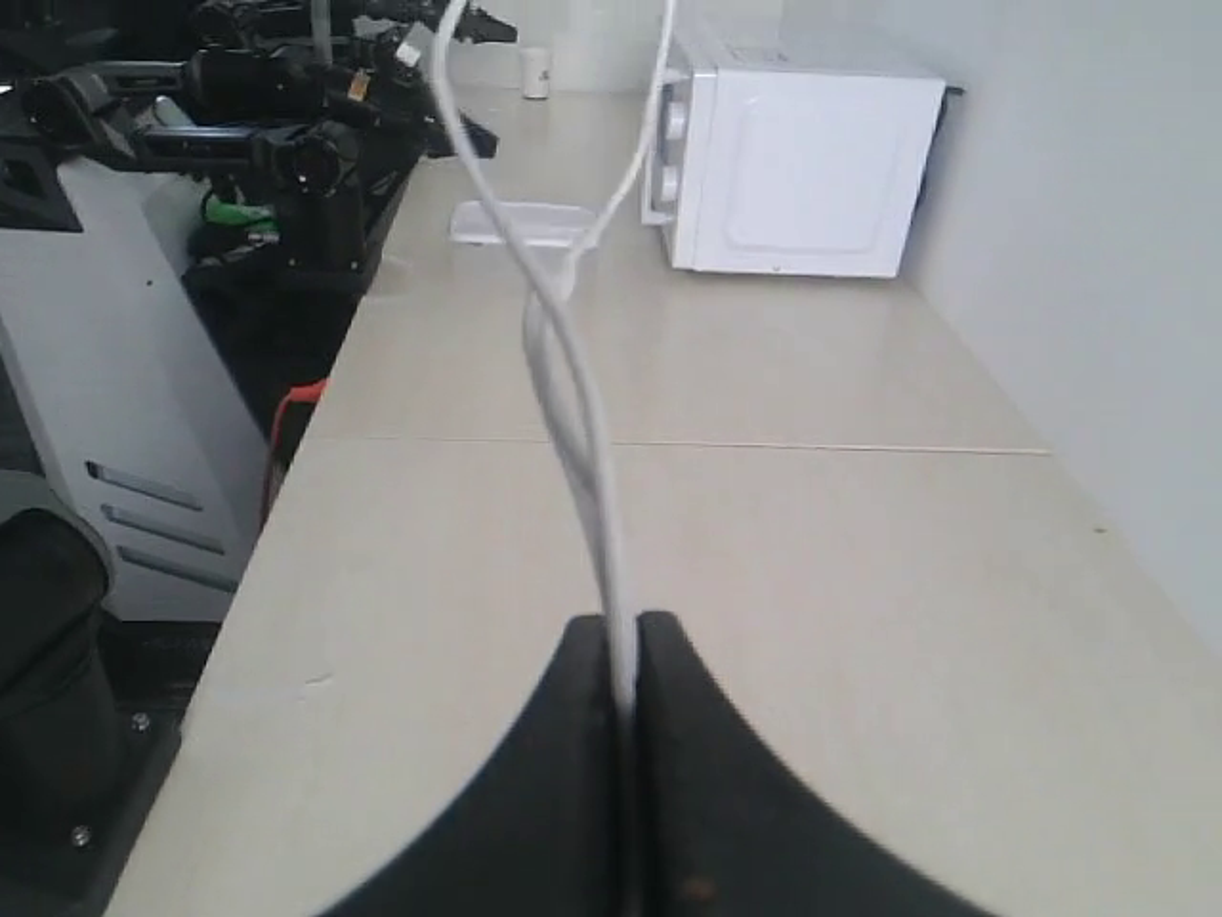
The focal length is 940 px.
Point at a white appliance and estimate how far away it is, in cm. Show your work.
Position in the image: (791, 151)
Edge pixels: (657, 139), (926, 164)
Size in pixels = √((926 - 657)² + (164 - 139)²) = 270 px
True size ≈ 33.9 cm
Depth = focal length · true size / size in pixels = 940 · 33.9 / 270 = 118.0 cm
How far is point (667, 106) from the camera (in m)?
1.22
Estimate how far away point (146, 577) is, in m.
1.46
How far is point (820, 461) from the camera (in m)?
0.89
